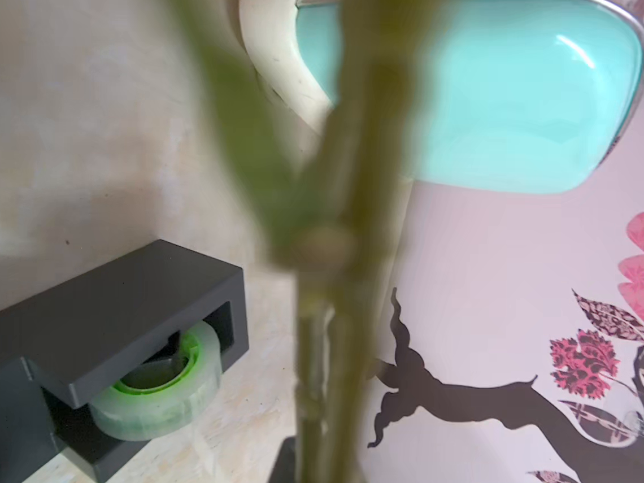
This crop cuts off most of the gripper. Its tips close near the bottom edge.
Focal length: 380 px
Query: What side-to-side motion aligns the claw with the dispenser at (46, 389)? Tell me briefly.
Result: Approximately 0.088m left.
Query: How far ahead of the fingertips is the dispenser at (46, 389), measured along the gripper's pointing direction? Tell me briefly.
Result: Approximately 0.030m.
